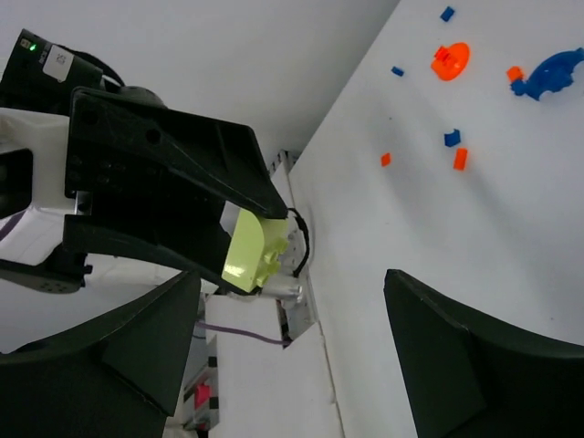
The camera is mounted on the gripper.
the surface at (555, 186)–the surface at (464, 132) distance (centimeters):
13
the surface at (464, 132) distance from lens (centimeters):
41
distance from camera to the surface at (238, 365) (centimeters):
86
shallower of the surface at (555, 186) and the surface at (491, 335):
surface at (491, 335)
